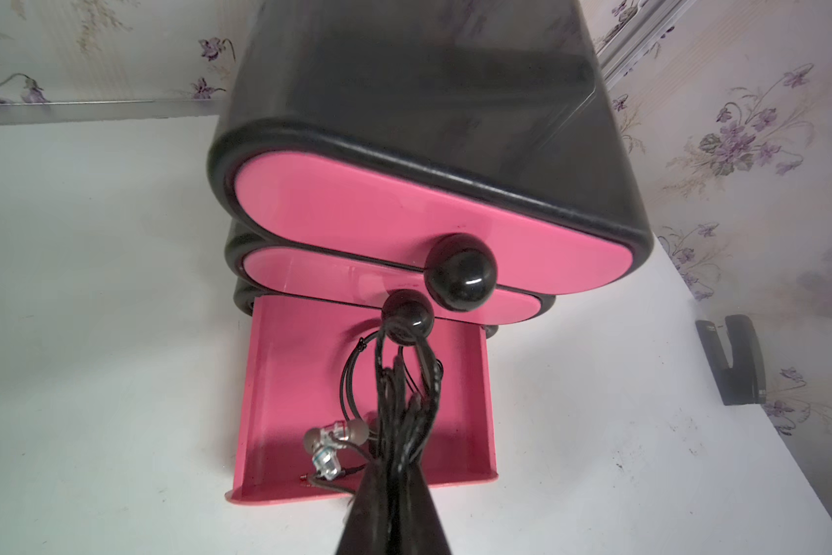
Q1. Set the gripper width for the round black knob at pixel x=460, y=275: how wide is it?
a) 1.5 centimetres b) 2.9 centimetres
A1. b

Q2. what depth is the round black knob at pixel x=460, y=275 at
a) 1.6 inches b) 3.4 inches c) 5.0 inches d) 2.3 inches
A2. c

